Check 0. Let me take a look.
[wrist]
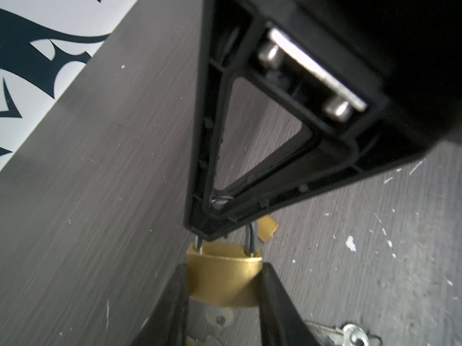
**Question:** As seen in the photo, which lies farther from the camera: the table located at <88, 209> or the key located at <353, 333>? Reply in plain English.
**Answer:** It's the table.

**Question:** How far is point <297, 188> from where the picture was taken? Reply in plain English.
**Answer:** Close to 6.7 cm.

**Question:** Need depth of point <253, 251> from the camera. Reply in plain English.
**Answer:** Somewhere near 9.0 cm.

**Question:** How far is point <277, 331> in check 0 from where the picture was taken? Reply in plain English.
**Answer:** 6.5 cm, roughly.

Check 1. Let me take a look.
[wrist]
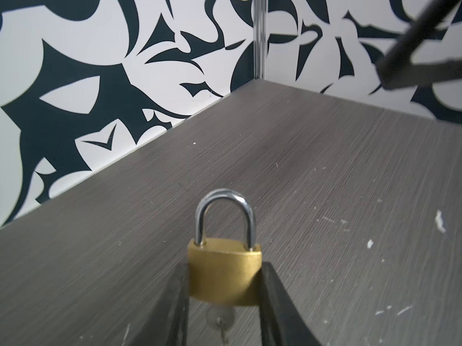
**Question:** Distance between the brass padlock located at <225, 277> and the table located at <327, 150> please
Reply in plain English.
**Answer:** Looks like 40.2 cm.

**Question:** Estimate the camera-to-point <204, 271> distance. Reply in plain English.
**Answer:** About 9.2 cm from the camera.

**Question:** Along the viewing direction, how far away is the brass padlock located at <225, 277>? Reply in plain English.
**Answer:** 9.1 cm from the camera.

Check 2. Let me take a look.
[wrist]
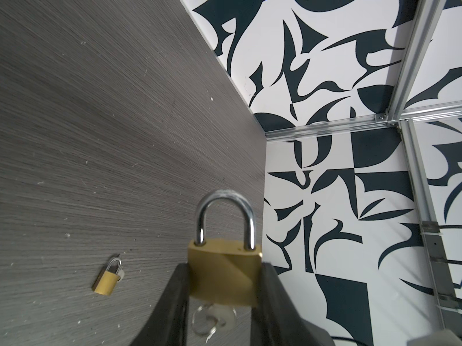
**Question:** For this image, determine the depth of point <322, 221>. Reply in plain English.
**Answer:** Its depth is about 67.6 cm.

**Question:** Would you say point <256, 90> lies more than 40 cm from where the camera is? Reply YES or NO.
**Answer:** YES

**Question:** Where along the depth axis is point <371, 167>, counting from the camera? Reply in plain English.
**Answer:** 66.0 cm.

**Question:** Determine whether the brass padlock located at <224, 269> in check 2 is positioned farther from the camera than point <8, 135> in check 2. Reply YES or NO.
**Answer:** NO

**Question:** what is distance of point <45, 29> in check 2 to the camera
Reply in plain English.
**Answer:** Somewhere near 17.5 cm.

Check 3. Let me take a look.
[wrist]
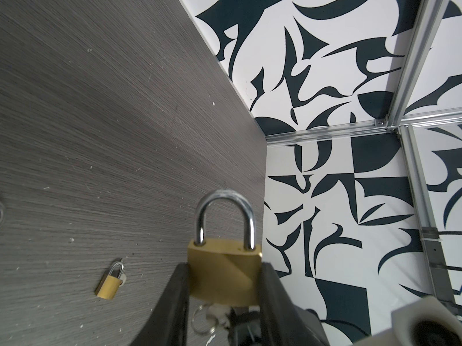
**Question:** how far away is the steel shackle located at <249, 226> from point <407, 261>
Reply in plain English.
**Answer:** Roughly 69.8 cm in a straight line.

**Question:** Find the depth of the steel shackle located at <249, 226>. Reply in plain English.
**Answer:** Depth: 8.9 cm.

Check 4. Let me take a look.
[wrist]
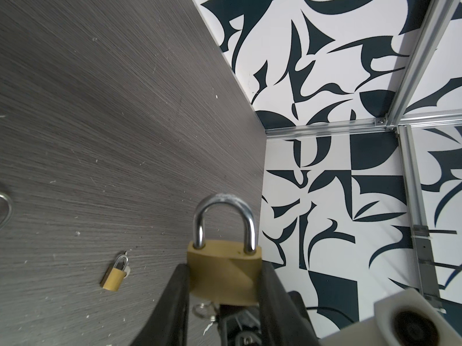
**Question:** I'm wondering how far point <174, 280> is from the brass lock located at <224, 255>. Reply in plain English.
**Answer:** Roughly 2.3 cm in a straight line.

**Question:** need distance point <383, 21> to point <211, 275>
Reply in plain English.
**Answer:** Estimated: 56.5 cm.

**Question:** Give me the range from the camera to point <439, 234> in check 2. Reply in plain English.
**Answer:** 52.0 cm, roughly.

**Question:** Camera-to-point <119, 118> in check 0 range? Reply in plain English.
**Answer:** Approximately 29.9 cm.

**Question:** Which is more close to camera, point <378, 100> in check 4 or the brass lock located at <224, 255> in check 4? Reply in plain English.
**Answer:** The brass lock located at <224, 255> in check 4 is closer to the camera.

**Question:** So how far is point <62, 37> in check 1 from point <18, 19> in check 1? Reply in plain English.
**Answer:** Just about 5.9 cm.

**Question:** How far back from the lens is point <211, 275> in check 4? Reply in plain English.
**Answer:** Estimated at 8.9 cm.

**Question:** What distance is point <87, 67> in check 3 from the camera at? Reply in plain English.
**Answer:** I'd say 20.6 cm.

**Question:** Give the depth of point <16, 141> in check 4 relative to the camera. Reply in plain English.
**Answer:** Looks like 14.9 cm.

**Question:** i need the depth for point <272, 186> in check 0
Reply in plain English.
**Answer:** I'd estimate 7.0 cm.

